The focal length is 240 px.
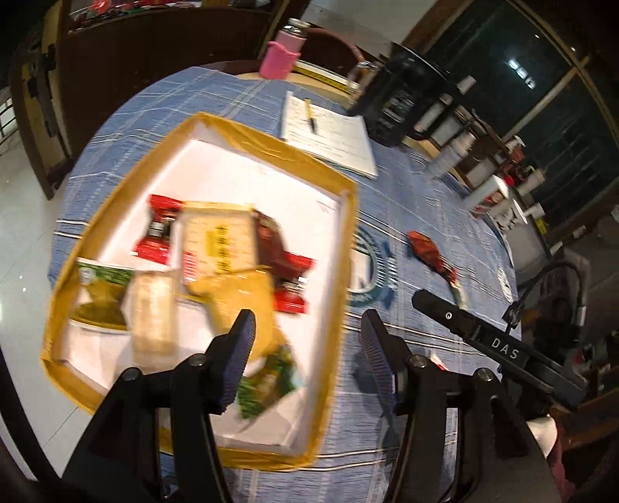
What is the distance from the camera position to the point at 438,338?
0.980 feet

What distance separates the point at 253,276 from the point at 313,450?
14.8cm

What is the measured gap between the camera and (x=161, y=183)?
21.7 cm

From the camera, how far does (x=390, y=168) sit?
1.469 ft

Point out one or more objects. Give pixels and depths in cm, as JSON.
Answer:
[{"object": "small red packet", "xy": [157, 232], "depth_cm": 18.1}, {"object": "shallow yellow-rimmed white tray", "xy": [271, 149], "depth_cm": 27.3}, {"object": "pen", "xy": [312, 119], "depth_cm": 39.0}, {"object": "beige wafer", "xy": [153, 310], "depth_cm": 15.7}, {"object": "pink-sleeved bottle", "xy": [284, 54], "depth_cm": 42.9}, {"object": "yellow cracker pack", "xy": [219, 242], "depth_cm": 19.9}]

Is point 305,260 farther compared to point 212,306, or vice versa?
point 305,260

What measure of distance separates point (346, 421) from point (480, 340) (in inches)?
6.15

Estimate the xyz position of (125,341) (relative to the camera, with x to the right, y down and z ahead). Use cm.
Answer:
(-14.7, 7.0, 14.2)

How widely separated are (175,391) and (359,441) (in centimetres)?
22.0

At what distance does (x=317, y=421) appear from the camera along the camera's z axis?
0.155 m

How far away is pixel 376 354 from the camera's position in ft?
0.280

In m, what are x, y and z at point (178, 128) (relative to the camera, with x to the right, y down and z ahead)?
(-0.143, -0.141, 0.210)

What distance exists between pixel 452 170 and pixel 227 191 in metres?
0.873

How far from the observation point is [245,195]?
25.7cm

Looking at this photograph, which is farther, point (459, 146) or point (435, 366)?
point (459, 146)

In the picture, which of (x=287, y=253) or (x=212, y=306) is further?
(x=287, y=253)

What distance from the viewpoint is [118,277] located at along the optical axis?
14.2 centimetres

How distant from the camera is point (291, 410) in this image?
177mm
